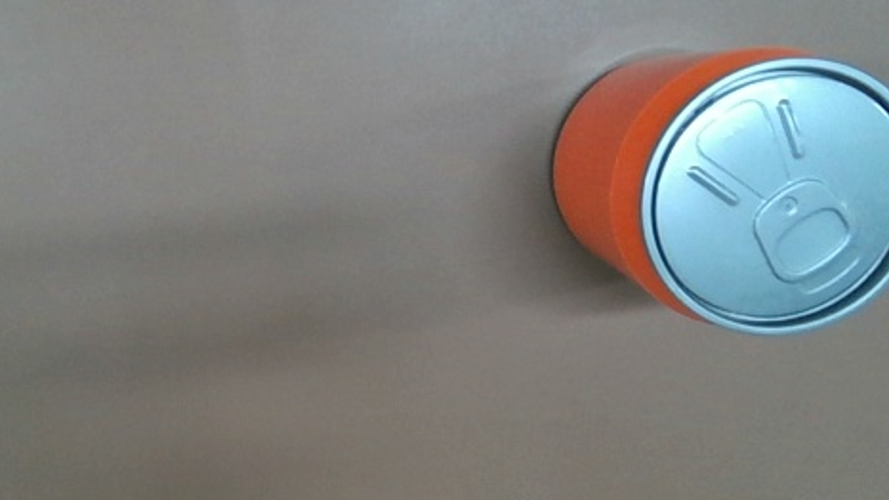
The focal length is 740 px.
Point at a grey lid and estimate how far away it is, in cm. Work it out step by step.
Location: (786, 182)
Endpoints: (785, 60), (785, 331)
Size in the image = 331 - 60 = 271 px
True size ~ 16.4 cm
Distance = focal length * true size / size in the image = 740 * 16.4 / 271 = 44.8 cm
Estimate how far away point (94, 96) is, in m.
0.64
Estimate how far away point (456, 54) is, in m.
0.62
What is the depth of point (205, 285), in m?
0.68
